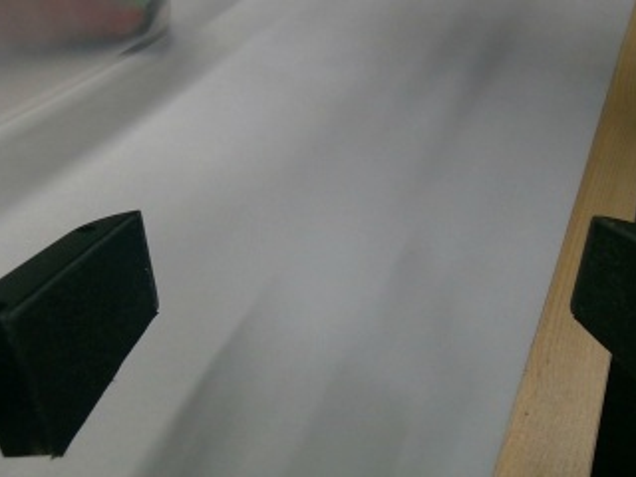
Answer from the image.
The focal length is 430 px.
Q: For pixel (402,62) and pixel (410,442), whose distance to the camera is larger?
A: pixel (402,62)
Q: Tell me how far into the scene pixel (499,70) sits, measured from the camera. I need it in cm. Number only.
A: 23.2
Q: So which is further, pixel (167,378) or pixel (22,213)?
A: pixel (22,213)
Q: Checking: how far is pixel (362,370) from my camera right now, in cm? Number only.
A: 13.1
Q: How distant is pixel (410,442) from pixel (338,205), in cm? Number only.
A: 8.7
